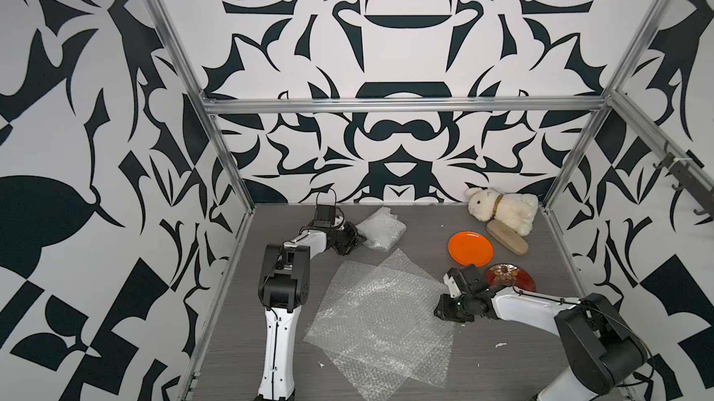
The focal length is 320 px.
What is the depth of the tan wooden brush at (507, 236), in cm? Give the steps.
Real span ≈ 16.9 cm
Endpoints: (486, 222), (528, 250)
Span in pixels = √((528 − 486)² + (250 − 222)²) = 50 px
Distance from the camera = focal length × real span / span in pixels = 320 × 16.9 / 50 = 108.2 cm
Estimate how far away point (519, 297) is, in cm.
62.3
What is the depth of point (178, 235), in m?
0.869
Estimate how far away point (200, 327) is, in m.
0.966
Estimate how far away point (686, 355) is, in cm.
70.9
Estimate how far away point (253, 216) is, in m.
1.216
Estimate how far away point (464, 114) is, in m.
0.994
